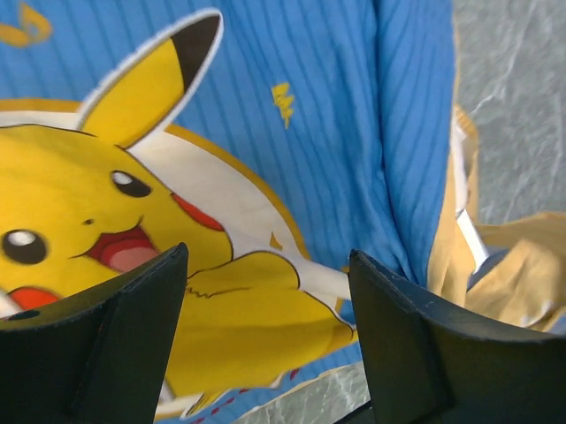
Q: The pillowcase near <354, 132>: how far in front of the fingers, along the direction the hand points? Roughly is fine.
A: around 10 centimeters
Q: For this frame, decide whether the end effector is aligned with the pillowcase near <354, 132> to within 2 centimeters.
A: nope
